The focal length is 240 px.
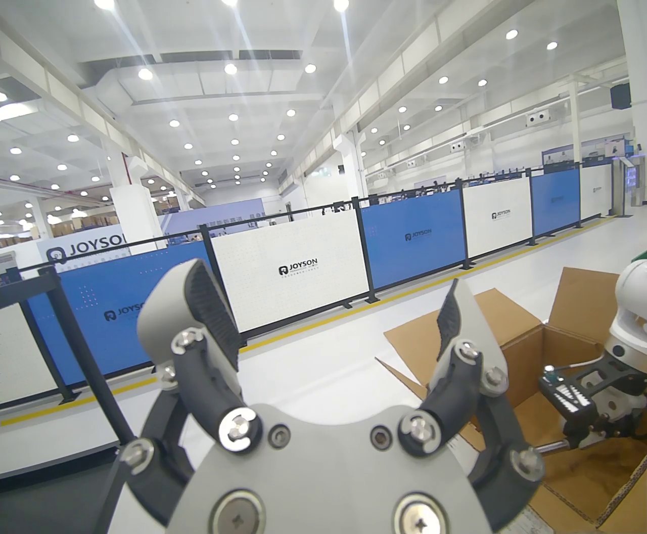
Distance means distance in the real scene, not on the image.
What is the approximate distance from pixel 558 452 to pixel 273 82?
1131.4 centimetres

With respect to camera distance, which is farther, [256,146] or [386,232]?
[256,146]

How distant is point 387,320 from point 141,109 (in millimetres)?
11343

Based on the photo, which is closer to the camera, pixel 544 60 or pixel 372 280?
pixel 372 280

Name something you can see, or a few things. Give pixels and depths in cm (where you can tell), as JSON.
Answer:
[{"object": "pale floor", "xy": [329, 364], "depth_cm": 178.8}, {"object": "box", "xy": [525, 328], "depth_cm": 45.0}, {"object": "thin metal rod", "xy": [552, 447]}]

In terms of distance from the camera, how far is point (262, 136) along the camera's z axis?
11.30 meters

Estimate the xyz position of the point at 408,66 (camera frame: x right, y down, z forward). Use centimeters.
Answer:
(261.1, -673.3, 777.0)

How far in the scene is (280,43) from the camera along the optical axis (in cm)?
708.6

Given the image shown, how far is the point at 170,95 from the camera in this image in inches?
318.14

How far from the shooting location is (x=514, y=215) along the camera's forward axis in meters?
3.33

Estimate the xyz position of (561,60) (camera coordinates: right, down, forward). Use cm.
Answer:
(722.2, -646.9, 652.6)

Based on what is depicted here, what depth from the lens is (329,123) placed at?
11.23 meters

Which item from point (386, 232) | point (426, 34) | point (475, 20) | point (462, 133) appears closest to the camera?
point (386, 232)

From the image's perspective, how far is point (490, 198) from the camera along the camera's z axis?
3144 mm

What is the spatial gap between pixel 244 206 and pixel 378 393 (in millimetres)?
8144

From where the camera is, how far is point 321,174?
12200mm

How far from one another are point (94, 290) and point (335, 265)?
2.13 metres

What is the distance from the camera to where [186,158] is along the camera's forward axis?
11.30m
